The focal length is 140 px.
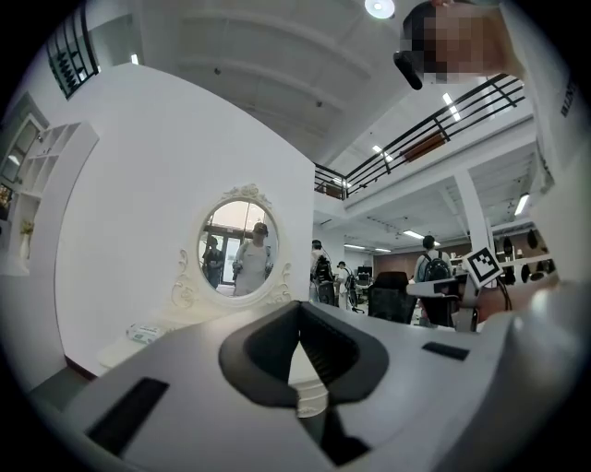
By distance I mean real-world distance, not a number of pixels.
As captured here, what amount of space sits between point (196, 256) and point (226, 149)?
2.333 ft

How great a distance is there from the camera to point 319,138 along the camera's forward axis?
160.18 inches

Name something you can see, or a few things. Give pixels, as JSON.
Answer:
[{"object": "mirror", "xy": [242, 248]}]

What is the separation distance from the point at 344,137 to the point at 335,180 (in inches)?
68.14

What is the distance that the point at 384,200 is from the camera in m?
2.333

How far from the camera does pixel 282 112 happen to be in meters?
3.322

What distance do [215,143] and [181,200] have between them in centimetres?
46.3

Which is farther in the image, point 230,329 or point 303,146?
point 303,146

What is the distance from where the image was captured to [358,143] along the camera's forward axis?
3924 mm

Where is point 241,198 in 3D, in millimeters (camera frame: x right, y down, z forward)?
(-338, -220, 783)

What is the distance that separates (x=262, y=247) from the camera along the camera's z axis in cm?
82.5

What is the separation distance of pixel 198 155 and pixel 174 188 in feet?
0.875

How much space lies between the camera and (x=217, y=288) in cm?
67.2

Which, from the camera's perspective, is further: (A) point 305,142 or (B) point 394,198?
(A) point 305,142

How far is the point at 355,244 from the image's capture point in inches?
192.16

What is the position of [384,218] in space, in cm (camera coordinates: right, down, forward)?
(234.7, -45.2, 343.7)

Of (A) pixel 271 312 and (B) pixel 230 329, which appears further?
(A) pixel 271 312

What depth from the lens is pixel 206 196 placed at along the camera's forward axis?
0.692 m
